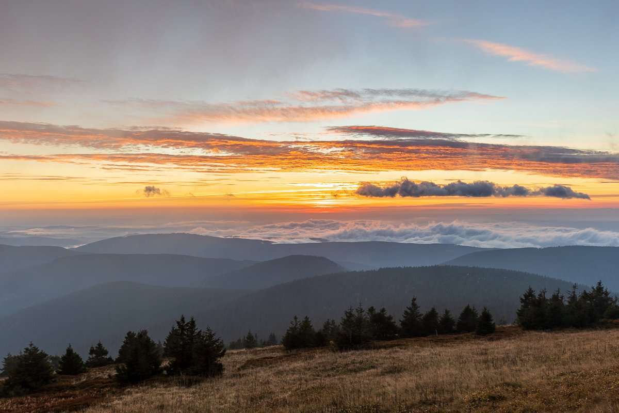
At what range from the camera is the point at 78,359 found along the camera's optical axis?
1494 inches

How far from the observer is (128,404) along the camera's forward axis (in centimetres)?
1944

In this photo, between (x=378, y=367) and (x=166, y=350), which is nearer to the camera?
(x=378, y=367)

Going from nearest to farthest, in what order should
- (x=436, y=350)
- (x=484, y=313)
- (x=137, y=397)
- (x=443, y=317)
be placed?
(x=137, y=397) → (x=436, y=350) → (x=484, y=313) → (x=443, y=317)

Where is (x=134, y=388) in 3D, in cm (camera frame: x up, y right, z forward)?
(-1254, -1204, 2430)

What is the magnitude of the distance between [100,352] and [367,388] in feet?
156

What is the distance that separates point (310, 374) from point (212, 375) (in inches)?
334

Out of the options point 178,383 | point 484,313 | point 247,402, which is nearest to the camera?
point 247,402

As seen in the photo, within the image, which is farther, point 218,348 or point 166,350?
point 166,350

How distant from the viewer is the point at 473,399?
1339 cm

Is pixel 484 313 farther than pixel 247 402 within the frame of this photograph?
Yes

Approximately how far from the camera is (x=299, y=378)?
22.7 metres

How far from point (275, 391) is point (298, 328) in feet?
97.3

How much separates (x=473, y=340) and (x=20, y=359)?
42.2 meters

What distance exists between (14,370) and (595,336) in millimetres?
48201

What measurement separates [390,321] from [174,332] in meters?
33.3

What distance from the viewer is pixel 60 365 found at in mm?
36406

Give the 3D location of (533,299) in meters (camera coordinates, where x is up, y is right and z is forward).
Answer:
(-14.65, 35.38, 55.91)

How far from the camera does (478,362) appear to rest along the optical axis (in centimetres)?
2205

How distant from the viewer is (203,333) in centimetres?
2939

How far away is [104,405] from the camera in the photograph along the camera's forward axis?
20.1 meters

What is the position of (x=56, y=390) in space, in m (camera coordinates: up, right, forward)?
(-13.90, -19.08, 26.70)

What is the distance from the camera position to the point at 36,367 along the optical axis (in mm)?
26953
